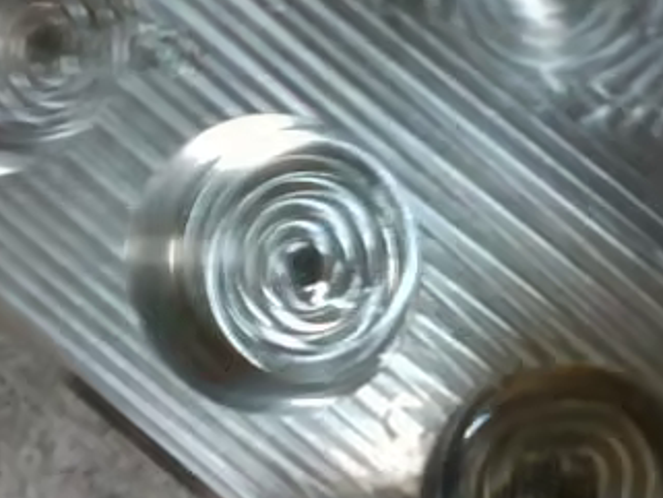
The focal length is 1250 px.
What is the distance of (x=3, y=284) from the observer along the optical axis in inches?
7.28

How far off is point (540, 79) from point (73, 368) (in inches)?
3.02

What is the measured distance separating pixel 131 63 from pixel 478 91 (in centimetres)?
4.9

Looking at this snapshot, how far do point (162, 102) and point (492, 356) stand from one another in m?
0.058

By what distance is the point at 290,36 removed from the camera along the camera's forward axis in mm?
179

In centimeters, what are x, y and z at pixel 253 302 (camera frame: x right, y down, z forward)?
(-1.1, 0.8, 17.7)

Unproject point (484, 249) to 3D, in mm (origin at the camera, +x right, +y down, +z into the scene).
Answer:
(21, 0, 172)

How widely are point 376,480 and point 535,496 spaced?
22mm

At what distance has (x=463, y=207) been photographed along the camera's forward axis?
172 millimetres

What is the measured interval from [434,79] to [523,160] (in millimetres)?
17

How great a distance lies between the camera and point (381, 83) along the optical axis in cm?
17.6

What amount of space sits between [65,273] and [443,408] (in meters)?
0.056

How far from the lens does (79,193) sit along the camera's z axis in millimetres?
182

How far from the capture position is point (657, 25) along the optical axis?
0.552 feet

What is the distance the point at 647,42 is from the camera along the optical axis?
0.555 ft

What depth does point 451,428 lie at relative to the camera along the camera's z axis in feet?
0.561

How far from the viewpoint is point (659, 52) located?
16.9 centimetres

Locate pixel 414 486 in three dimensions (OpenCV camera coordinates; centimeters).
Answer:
(1.1, 3.3, 17.1)
